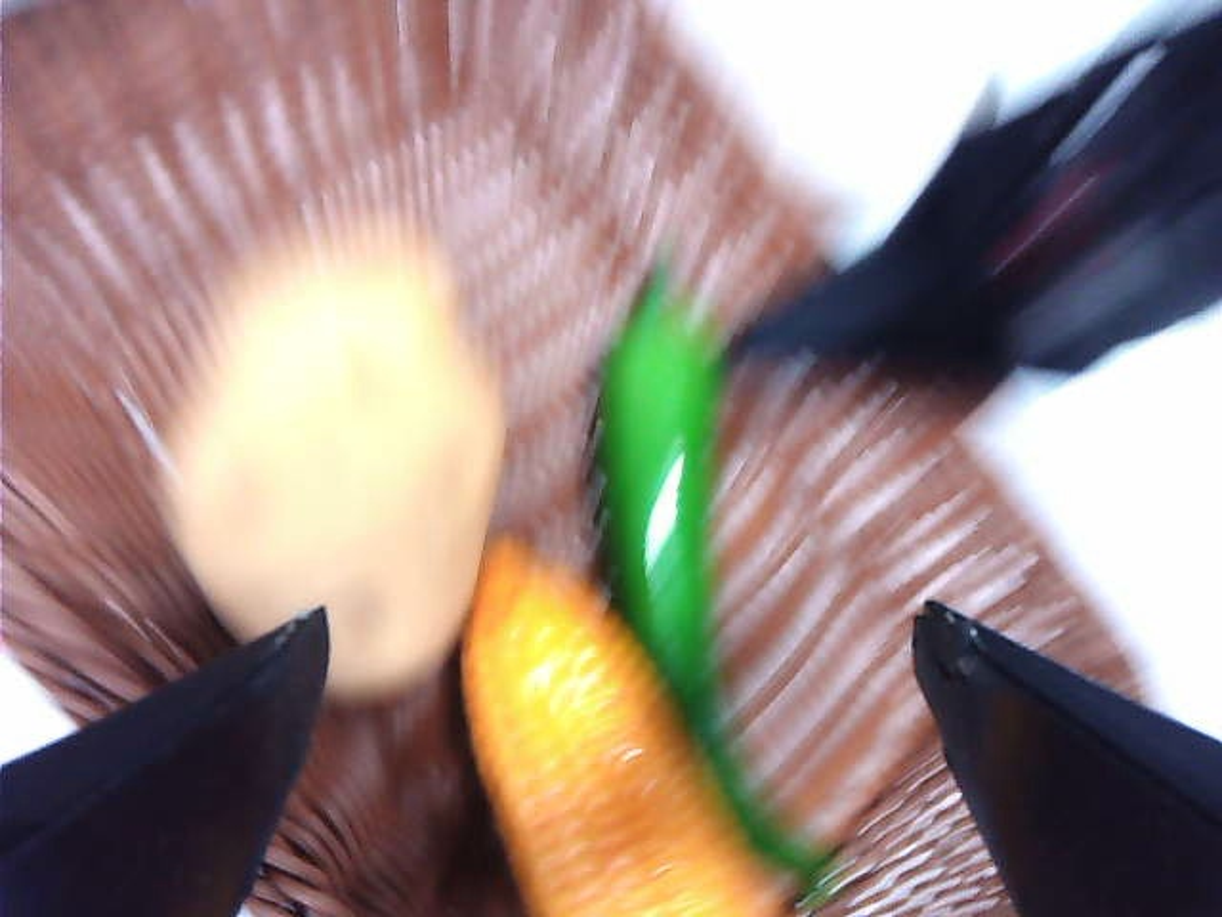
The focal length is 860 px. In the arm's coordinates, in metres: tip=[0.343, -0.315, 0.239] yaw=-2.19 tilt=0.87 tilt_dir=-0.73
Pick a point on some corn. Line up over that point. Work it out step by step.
Corn: at (617, 826)
Where the gripper would land: (584, 735)
Error right in the picture ≈ 0.008 m
Error up in the picture ≈ -0.019 m
Picture right, in the arm's axes = (cos(yaw), sin(yaw)) = (cos(-2.19), sin(-2.19)) = (-0.580, -0.814)
Picture up, in the arm's axes = (-sin(yaw), cos(yaw)) = (0.814, -0.580)
Move = error right × picture right + error up × picture up = 0.008 × (-0.580, -0.814) + (-0.019) × (0.814, -0.580) = (-0.020, 0.005) m
New position = tip + move = (0.343, -0.315) + (-0.020, 0.005) = (0.323, -0.310) m
Distance to move = √((-0.020)² + 0.005²) = 0.021 m
Already lined up (within 0.02 m)? 0.021 ≥ 0.02, so no
